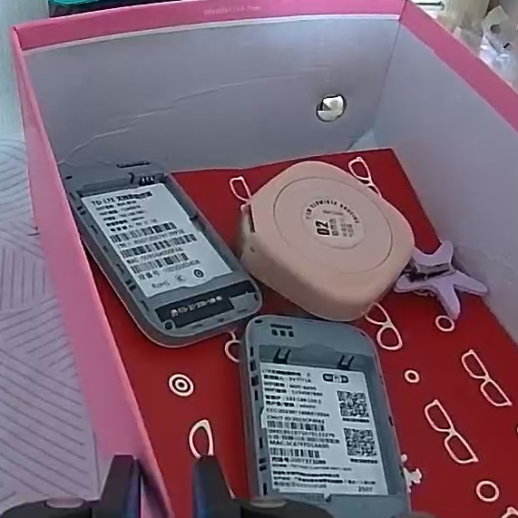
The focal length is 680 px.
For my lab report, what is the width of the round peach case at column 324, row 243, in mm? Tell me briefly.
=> For the round peach case at column 324, row 243, the width is 74 mm.
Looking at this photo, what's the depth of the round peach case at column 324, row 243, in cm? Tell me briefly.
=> The camera is separated from the round peach case at column 324, row 243 by 29.0 cm.
